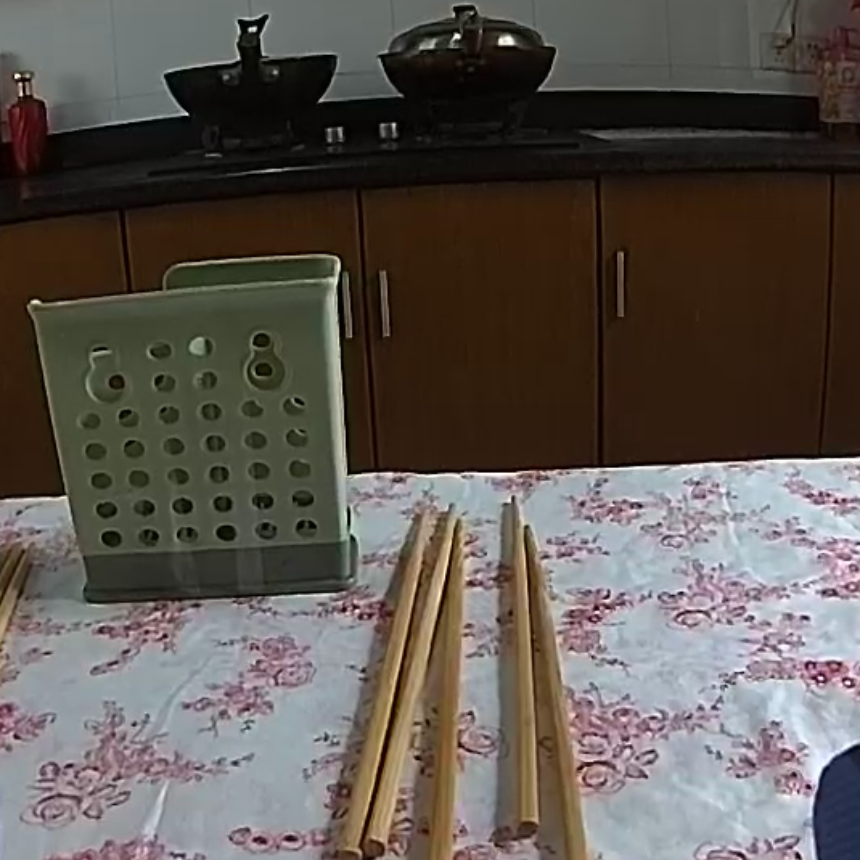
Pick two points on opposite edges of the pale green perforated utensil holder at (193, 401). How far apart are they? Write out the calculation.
Actual size ~ 12.6 cm
Edge pixels: (56, 438), (343, 421)
Size in pixels = sqrt((343 - 56)**2 + (438 - 421)**2) = 288 px
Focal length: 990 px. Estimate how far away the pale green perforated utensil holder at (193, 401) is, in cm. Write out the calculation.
Distance = focal length * actual size / size in pixels = 990 * 12.6 / 288 = 43.3 cm
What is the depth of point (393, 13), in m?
1.870
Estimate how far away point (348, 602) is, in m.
0.431
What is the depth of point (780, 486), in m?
0.534
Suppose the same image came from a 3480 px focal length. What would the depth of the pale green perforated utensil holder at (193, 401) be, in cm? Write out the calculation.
Distance = focal length * actual size / size in pixels = 3480 * 12.6 / 288 = 152.2 cm
